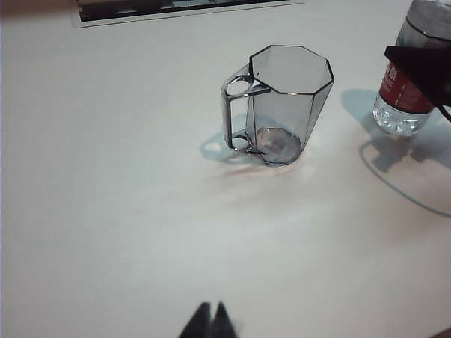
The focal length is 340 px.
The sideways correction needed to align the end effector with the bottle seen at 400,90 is 0.175 metres right.
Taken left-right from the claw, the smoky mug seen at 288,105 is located 0.046 metres right.
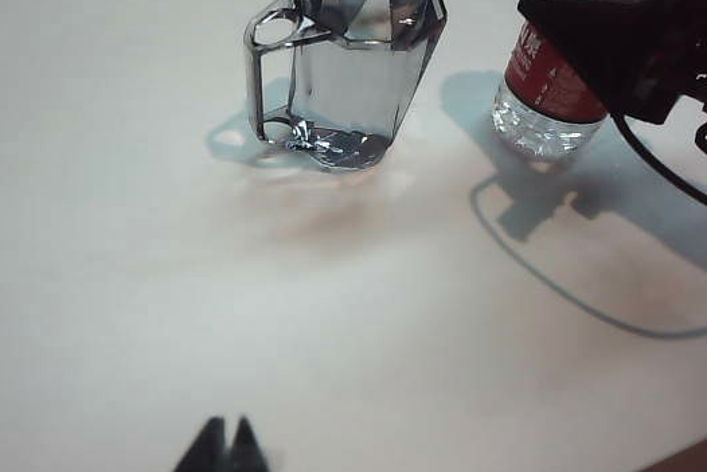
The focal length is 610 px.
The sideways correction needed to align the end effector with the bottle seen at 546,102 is 0.160 metres right.
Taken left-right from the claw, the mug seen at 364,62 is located 0.046 metres right.
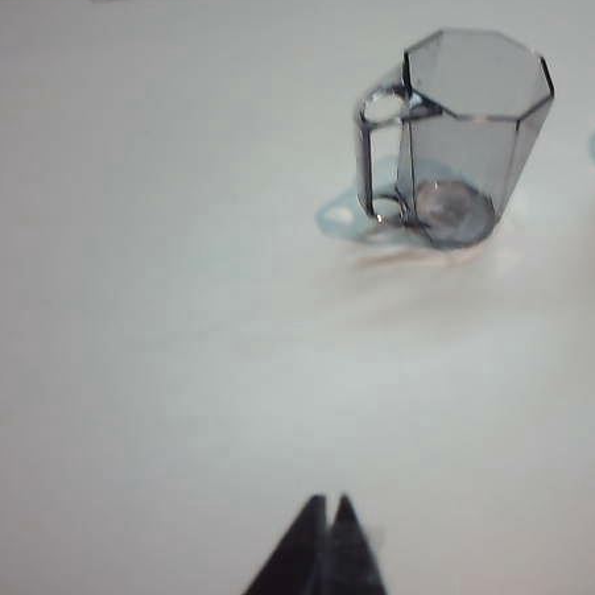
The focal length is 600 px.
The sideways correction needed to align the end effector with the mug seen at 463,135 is 0.045 metres right.
